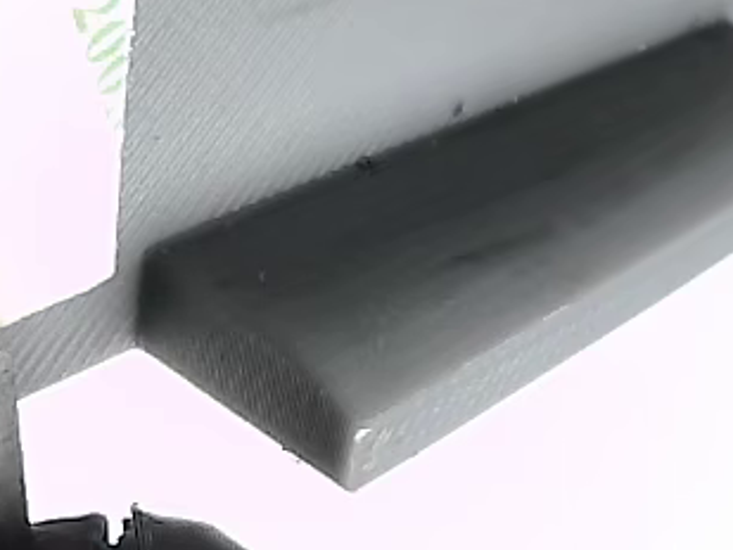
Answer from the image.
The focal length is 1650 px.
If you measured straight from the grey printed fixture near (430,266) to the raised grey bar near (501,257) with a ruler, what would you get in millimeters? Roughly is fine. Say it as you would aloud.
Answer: Seven millimetres
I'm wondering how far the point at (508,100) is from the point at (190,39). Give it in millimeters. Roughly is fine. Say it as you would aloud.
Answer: Forty-four millimetres
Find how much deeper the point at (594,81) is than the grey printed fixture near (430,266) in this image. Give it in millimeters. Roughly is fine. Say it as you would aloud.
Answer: Thirty-two millimetres
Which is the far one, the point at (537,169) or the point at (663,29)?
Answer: The point at (663,29)
